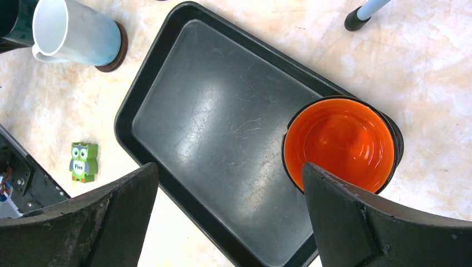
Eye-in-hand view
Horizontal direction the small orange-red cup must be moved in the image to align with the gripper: left.
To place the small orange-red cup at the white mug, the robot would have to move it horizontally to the left in the image.
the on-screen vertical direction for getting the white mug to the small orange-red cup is down
